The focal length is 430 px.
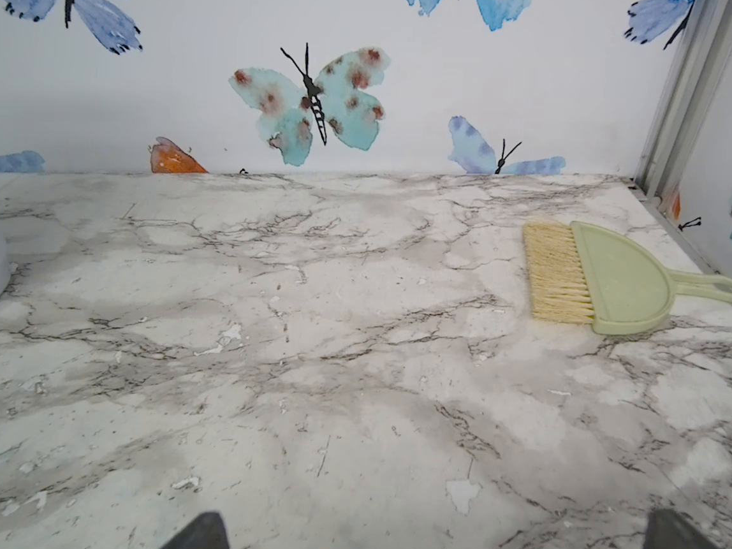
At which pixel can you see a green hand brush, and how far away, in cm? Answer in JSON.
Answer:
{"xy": [603, 279], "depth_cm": 29.4}

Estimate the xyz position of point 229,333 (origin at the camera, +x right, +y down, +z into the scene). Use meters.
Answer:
(-0.083, 0.035, 0.281)

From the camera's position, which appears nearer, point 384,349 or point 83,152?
point 384,349

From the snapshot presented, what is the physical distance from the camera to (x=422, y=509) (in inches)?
7.39

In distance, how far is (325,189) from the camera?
0.425 meters

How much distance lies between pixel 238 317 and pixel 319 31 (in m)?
0.267

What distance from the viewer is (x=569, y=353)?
25.1cm

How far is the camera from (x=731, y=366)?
0.233m

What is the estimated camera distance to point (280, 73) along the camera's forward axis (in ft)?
1.419

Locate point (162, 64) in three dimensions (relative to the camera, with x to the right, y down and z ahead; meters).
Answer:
(-0.186, -0.181, 0.439)

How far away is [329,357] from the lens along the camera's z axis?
0.260 meters

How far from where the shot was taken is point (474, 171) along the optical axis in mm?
466

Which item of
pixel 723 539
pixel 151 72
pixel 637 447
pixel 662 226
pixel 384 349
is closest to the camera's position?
pixel 723 539

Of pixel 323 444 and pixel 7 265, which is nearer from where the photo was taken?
pixel 323 444

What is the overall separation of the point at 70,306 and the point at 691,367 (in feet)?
1.294

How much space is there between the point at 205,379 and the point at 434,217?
0.223 metres

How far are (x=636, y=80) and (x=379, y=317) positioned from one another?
1.178ft

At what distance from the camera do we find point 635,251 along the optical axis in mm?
319
